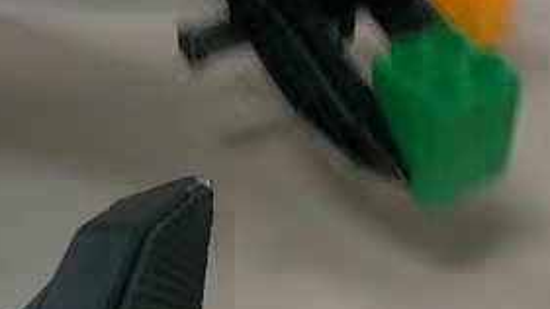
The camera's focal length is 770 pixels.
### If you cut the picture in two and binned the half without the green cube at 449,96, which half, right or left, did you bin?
Left

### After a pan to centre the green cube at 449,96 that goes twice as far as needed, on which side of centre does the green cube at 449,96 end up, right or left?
Left

